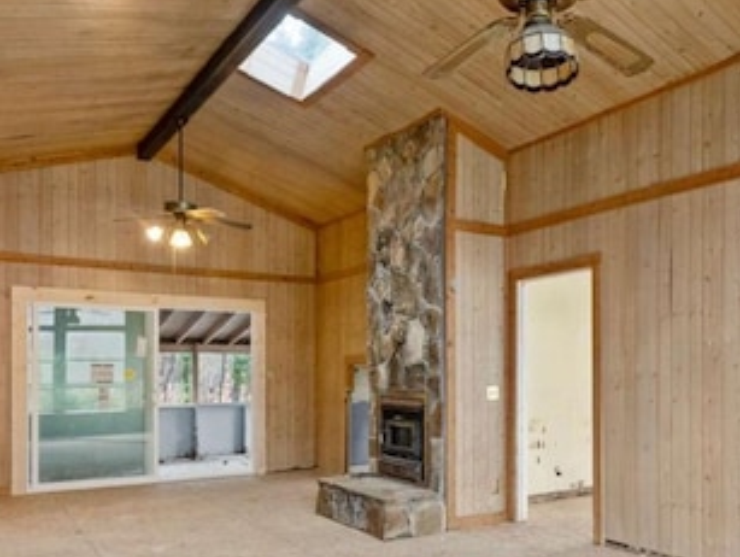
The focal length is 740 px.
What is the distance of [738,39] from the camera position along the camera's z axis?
14.6ft

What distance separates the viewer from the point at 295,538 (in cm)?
593

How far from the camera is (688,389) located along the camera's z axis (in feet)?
15.6

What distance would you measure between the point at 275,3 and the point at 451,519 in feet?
13.6

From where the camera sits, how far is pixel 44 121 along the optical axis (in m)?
7.71

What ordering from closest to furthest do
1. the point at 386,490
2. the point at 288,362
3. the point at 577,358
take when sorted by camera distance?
the point at 386,490 → the point at 577,358 → the point at 288,362

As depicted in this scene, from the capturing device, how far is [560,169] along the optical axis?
240 inches

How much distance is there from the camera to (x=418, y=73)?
6.05 meters

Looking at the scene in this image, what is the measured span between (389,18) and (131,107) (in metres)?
3.25

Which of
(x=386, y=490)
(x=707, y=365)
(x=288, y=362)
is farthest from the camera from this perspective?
(x=288, y=362)

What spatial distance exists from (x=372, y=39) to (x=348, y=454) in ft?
17.9

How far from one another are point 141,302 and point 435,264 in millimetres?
4478

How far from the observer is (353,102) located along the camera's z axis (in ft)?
22.9

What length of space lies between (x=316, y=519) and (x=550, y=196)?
11.6 feet

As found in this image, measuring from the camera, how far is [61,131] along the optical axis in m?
8.16

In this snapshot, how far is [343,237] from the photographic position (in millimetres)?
9894

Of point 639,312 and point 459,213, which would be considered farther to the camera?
point 459,213

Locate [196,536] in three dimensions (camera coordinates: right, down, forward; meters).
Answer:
(-1.39, 2.13, 6.18)

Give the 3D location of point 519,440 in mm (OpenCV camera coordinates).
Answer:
(1335, 1439, 6345)

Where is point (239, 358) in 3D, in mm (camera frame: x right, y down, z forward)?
(-1960, 1293, 12052)

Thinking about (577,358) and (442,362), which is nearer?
(442,362)

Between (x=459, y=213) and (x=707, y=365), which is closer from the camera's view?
(x=707, y=365)

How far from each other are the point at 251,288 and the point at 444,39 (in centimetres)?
544
